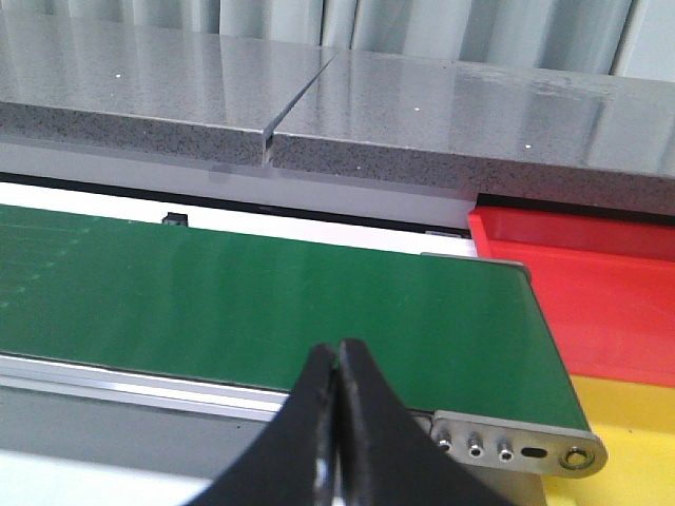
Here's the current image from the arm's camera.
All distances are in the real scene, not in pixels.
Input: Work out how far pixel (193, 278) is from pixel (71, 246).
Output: 3.7 inches
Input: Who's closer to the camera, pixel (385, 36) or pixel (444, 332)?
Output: pixel (444, 332)
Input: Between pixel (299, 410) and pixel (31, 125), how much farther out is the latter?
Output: 18.9 inches
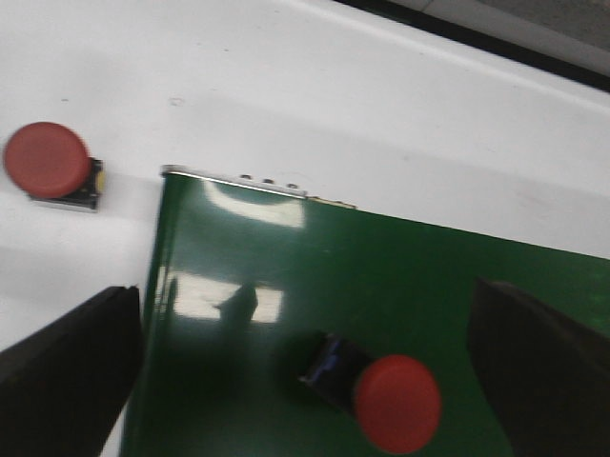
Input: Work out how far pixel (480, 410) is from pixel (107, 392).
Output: 10.1 inches
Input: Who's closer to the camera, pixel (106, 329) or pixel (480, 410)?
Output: pixel (106, 329)
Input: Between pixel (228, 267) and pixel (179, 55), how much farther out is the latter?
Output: 3.1 inches
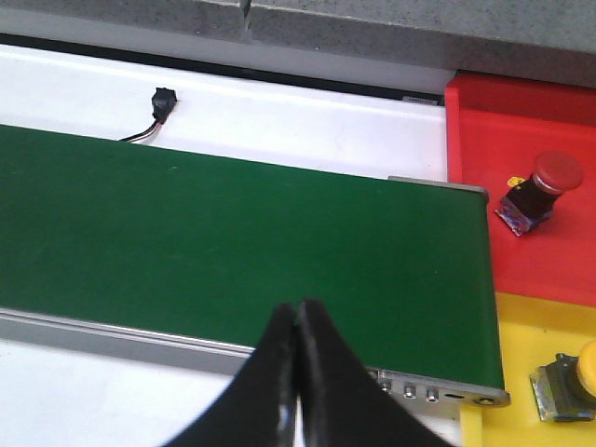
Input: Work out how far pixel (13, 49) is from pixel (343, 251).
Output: 18.9 inches
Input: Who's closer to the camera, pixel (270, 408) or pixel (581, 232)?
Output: pixel (270, 408)
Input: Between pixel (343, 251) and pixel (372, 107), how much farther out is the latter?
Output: 7.2 inches
